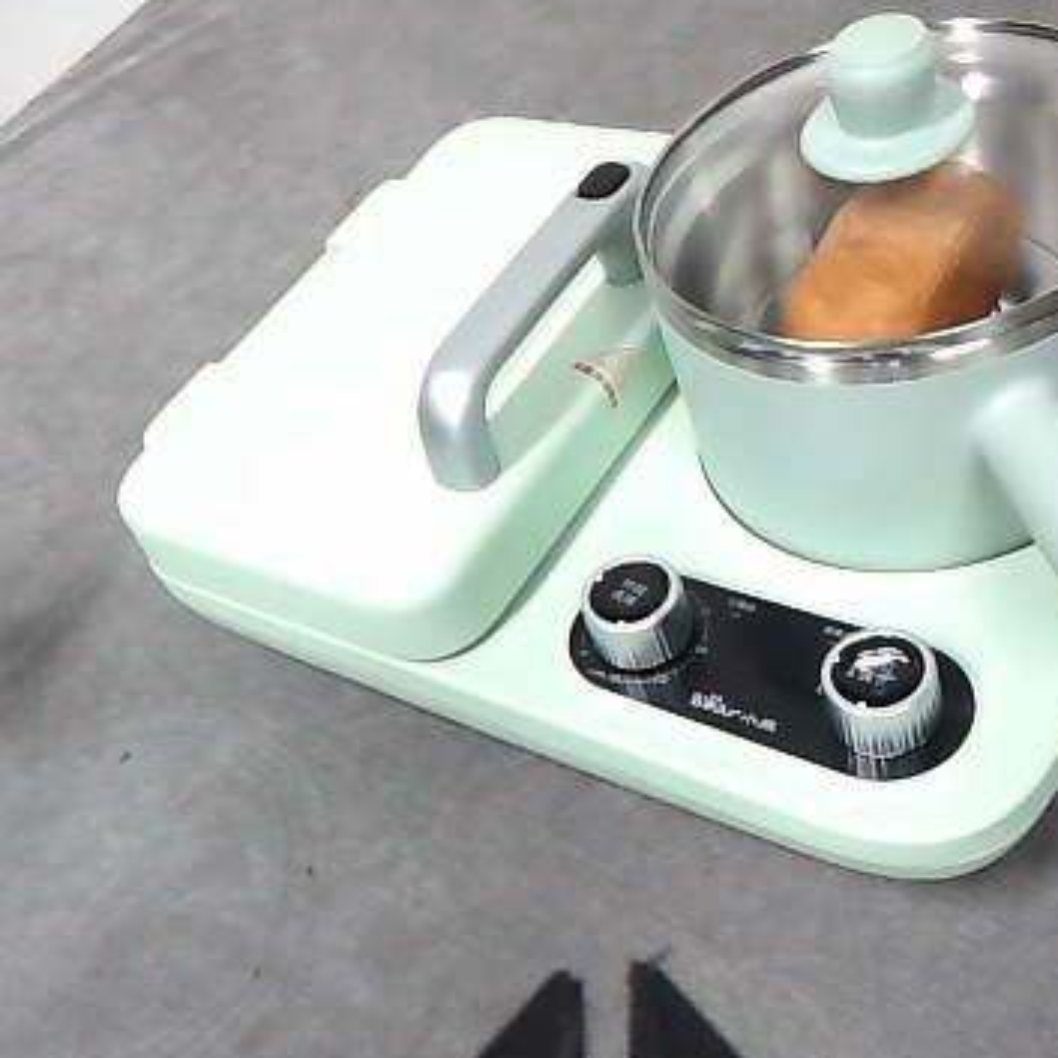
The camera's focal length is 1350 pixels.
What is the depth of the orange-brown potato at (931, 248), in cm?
40.7
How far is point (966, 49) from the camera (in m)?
0.42
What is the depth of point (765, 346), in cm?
37.2
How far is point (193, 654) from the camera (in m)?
0.57
